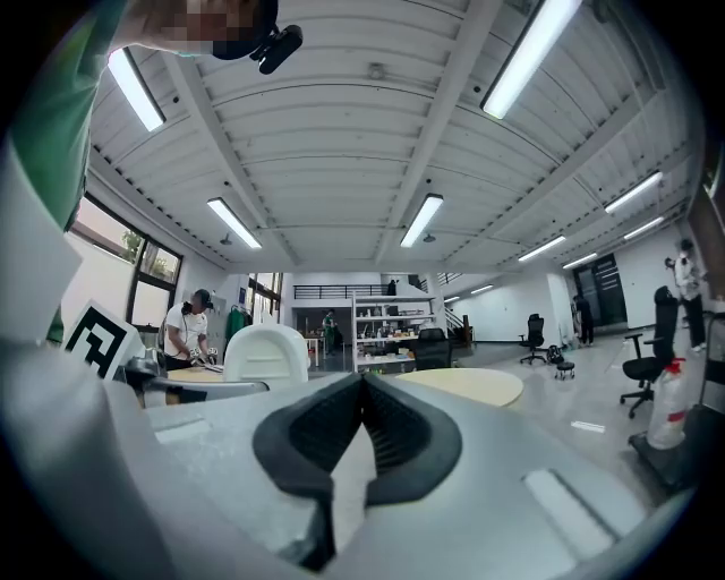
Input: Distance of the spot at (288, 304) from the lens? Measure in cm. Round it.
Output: 496 cm
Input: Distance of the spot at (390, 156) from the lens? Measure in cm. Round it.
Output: 154 cm
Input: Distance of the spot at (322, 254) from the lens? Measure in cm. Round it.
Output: 377 cm
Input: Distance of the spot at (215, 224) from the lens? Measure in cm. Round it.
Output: 226 cm
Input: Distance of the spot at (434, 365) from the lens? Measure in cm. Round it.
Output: 191 cm
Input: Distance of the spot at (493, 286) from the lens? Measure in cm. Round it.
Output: 511 cm
